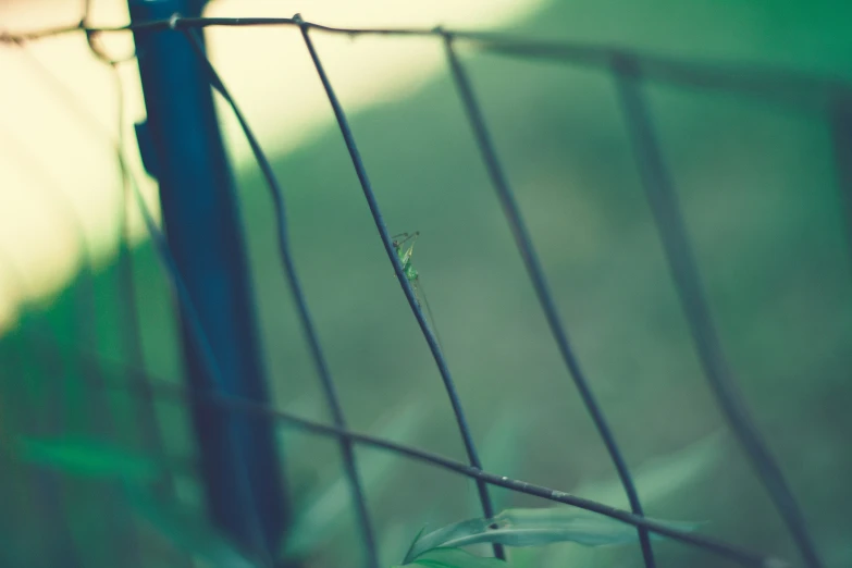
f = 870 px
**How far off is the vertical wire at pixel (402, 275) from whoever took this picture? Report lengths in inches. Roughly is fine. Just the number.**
11

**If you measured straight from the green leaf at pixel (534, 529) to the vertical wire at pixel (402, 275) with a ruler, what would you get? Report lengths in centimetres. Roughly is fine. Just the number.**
10

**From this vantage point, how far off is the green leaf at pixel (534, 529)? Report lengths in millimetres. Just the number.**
289

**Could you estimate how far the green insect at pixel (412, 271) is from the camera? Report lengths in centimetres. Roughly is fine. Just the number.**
30

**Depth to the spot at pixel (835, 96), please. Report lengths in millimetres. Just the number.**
289

